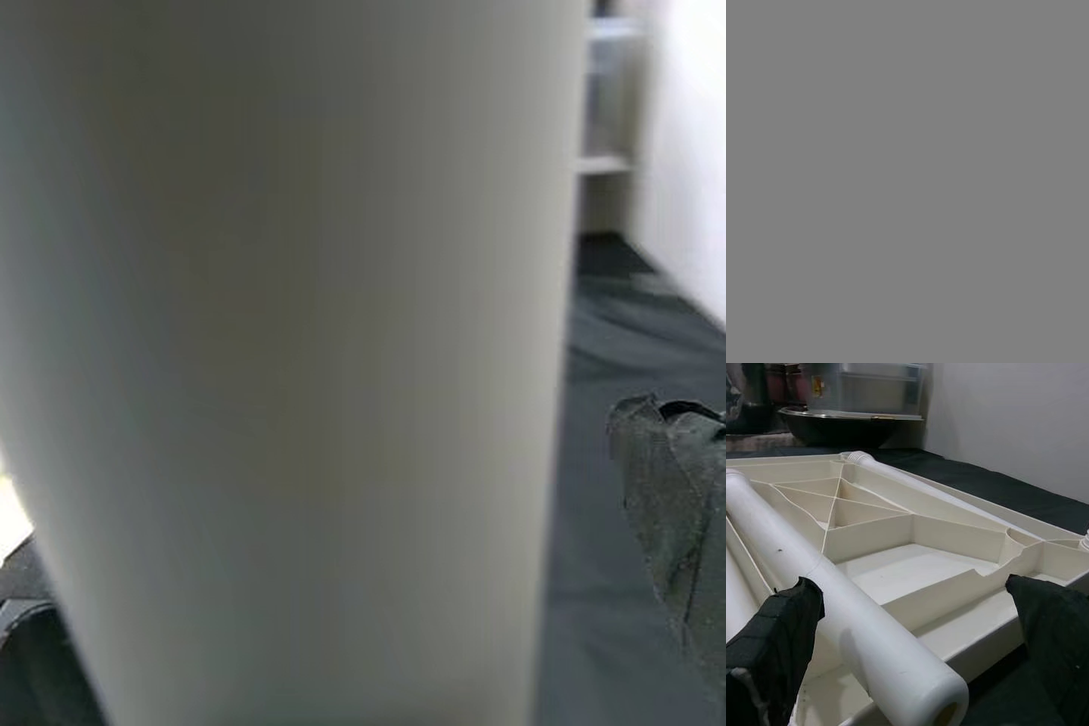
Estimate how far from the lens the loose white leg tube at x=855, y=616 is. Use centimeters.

about 13.3 cm

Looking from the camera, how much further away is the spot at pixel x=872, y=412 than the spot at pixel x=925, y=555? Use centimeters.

about 53.2 cm

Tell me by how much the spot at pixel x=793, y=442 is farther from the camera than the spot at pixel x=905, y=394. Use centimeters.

about 16.0 cm

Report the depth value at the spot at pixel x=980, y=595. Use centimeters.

about 25.5 cm

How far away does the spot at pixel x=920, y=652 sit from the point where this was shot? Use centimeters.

about 11.3 cm

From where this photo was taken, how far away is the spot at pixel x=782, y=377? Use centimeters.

about 106.4 cm

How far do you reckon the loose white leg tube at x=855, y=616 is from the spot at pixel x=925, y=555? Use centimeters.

about 20.1 cm

